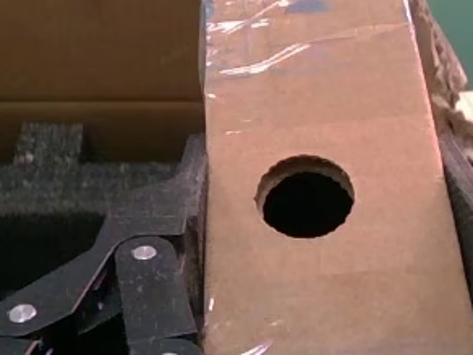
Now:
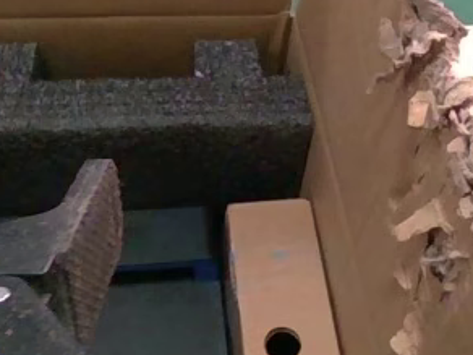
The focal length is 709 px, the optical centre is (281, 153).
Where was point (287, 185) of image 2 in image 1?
hidden
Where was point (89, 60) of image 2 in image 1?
[130, 141]
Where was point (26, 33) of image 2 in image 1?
[73, 114]
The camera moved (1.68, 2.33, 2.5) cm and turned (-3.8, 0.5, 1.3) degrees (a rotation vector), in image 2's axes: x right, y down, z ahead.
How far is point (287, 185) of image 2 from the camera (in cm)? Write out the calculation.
Match in image 1: hidden, so can't triangulate
Depth by eye ≈ 46.1 cm
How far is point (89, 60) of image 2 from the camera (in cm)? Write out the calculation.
Match in image 1: (130, 141)
Lens distortion: small
Without the rotation = (130, 141) rotated by (3.8, -0.5, -1.3) degrees = (122, 97)
Shift in y = 97 − 60 = 37 px
Pixels from centre = 97 − 153 = -56 px
Depth = (focal length × move down − pixels from centre × move ahead) ÷ shift = (709 × 2.33 − (-56) × 2.5) ÷ 37 = (1651.97 − (-140)) ÷ 37 = 1791.97 ÷ 37 = 48.4 cm
